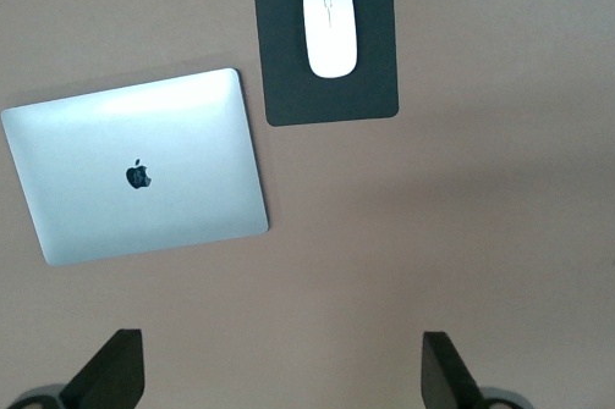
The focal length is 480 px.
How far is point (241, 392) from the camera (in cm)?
67.5
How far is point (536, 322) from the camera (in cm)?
64.7
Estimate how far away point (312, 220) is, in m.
0.619
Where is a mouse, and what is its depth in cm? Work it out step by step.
Pixel: (328, 4)
Opposite edges: (305, 29), (354, 25)
Apparent span = √((354 − 305)² + (29 − 25)²) = 49 px
Physical span ≈ 5.8 cm
Depth = focal length × physical span / apparent span = 480 × 5.8 / 49 = 56.8 cm
